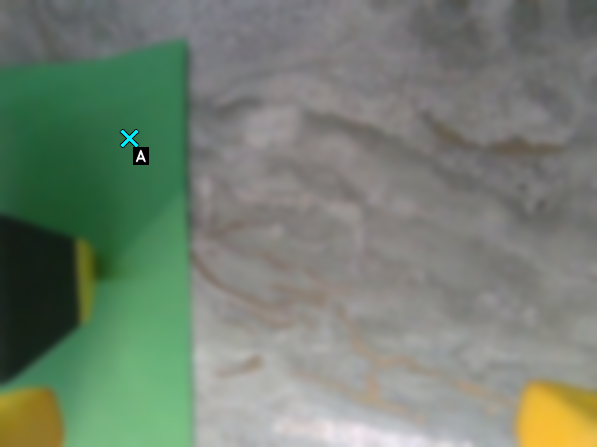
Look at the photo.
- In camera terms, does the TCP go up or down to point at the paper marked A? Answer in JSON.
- {"answer": "up"}
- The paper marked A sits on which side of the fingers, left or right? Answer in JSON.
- {"answer": "left"}
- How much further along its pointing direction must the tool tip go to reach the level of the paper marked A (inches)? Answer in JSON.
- {"answer_in": 5.3}
